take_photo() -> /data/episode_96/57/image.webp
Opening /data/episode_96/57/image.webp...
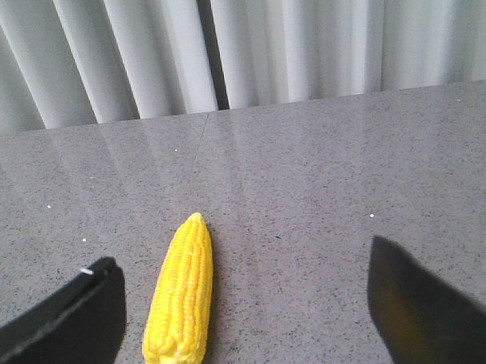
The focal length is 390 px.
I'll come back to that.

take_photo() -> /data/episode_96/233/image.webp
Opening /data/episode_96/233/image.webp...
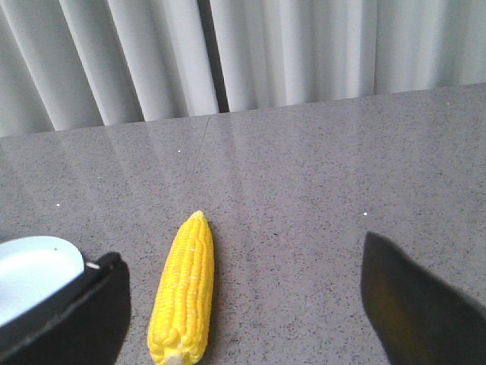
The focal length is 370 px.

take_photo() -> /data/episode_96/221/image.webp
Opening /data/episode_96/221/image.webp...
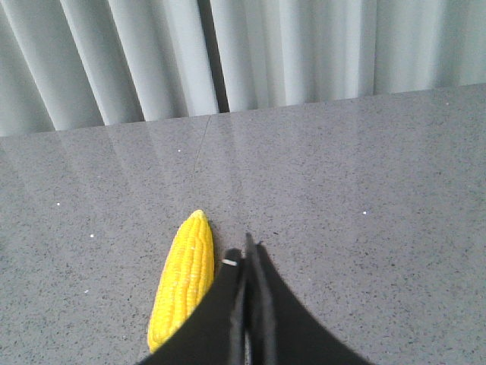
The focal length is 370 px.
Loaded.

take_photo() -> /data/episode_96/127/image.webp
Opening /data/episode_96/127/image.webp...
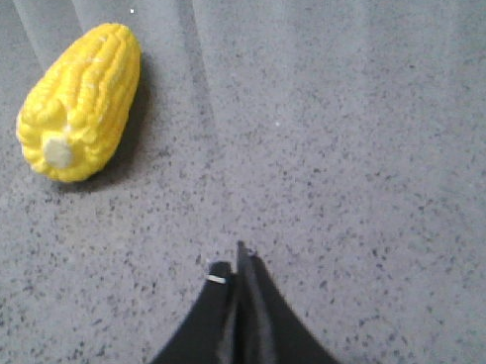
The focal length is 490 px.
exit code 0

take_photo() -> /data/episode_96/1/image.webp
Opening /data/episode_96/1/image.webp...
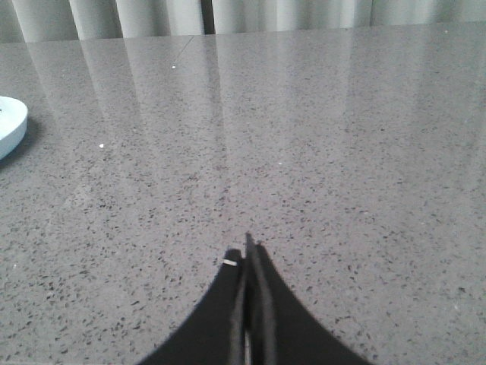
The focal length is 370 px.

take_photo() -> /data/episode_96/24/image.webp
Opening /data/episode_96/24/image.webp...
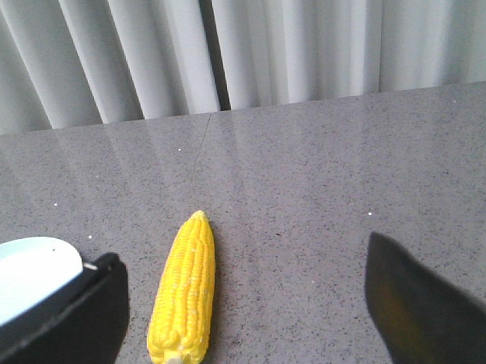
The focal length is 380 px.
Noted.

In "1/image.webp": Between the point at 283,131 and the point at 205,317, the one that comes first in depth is the point at 205,317.
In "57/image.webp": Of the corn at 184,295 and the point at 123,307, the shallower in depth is the point at 123,307.
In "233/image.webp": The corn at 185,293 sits 12 inches from the camera.
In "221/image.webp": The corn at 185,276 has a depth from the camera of 13 inches.
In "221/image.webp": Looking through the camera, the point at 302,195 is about 19 inches away.
